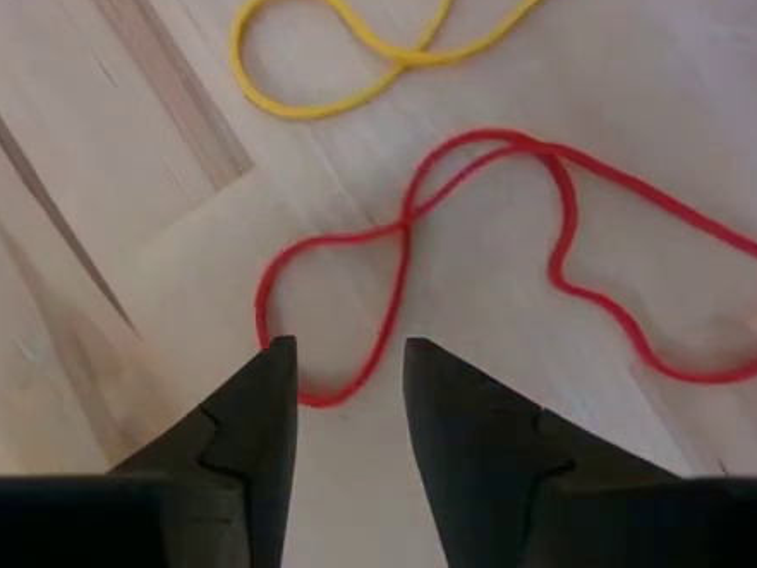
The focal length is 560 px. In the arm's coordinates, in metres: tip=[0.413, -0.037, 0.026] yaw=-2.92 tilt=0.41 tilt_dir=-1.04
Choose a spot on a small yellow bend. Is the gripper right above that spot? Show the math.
Small yellow bend: pixel (409, 55)
Going straight down, the gripper lands at: (356, 353)
Offset right in the picture ≈ 0.012 m
Offset up in the picture ≈ 0.064 m
Picture right, in the arm's axes = (cos(yaw), sin(yaw)) = (cos(-2.92), sin(-2.92)) = (-0.976, -0.220)
Picture up, in the arm's axes = (-sin(yaw), cos(yaw)) = (0.220, -0.976)
Move = offset right * picture right + offset up * picture up = 0.012 * (-0.976, -0.220) + 0.064 * (0.220, -0.976) = (0.002, -0.065) m
New position = tip + move = (0.413, -0.037) + (0.002, -0.065) = (0.415, -0.102) m
Distance to move = sqrt(0.002^2 + (-0.065)^2) = 0.065 m
Lined up (within 0.02 m)? 0.065 >= 0.02, so no
